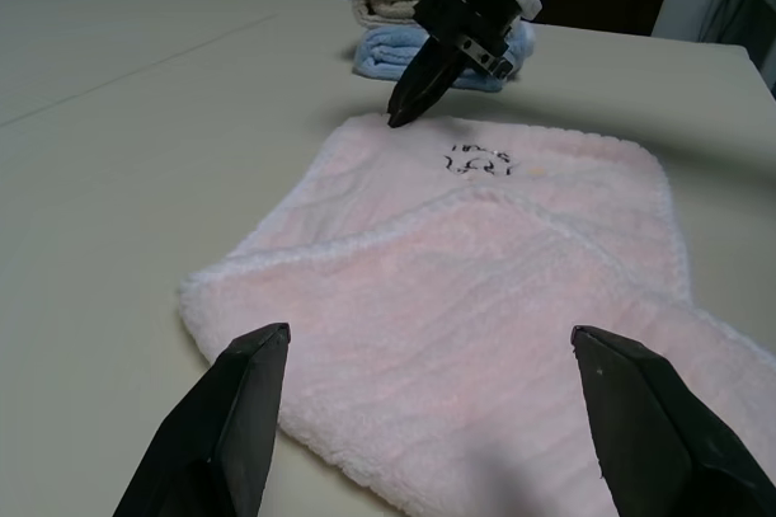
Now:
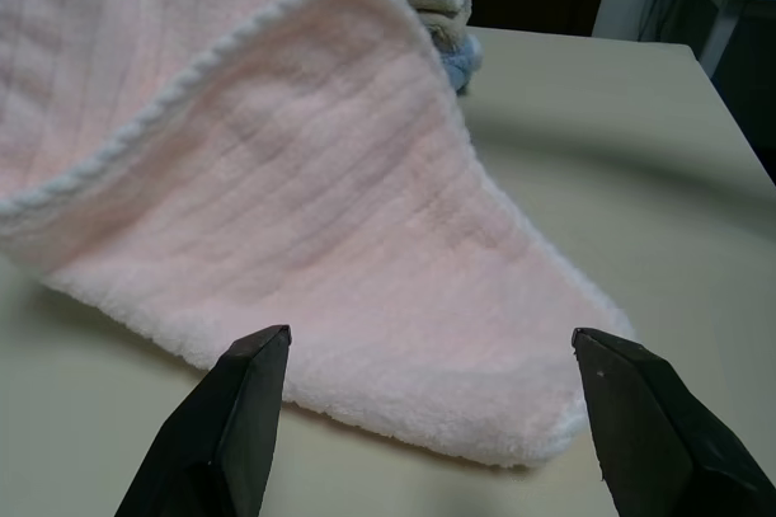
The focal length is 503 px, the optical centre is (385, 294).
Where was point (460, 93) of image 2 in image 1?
[509, 79]
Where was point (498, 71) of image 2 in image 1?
[549, 66]
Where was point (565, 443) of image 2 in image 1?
hidden
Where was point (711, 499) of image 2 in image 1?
on the gripper
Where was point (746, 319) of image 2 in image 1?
out of view
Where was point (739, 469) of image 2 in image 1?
on the gripper
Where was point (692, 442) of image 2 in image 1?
on the gripper
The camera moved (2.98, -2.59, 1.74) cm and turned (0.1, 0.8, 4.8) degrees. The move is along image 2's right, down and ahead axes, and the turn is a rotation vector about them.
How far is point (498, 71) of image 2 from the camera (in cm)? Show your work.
Match in image 1: (549, 66)
Lens distortion: small
Without the rotation = (549, 66) rotated by (-0.1, -0.8, -4.8) degrees = (522, 55)
Disparity in x = 522 - 498 = 24 px
Pixels from centre = 522 - 385 = 137 px
Depth = (focal length * move right - pixels from centre * move ahead) / disparity = (503 * 2.98 - 137 * 1.74) / 24 = (1498.94 - 238.38) / 24 = 1260.56 / 24 = 52.5 cm
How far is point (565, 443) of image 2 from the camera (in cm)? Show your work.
Match in image 1: hidden, so can't triangulate
Estimated depth: about 18.0 cm
